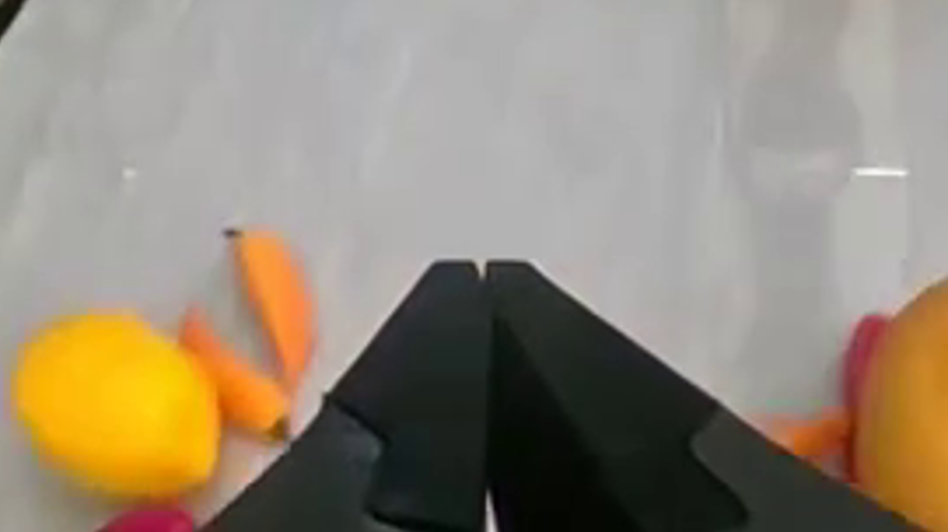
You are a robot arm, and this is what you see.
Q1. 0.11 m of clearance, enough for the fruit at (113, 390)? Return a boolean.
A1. True

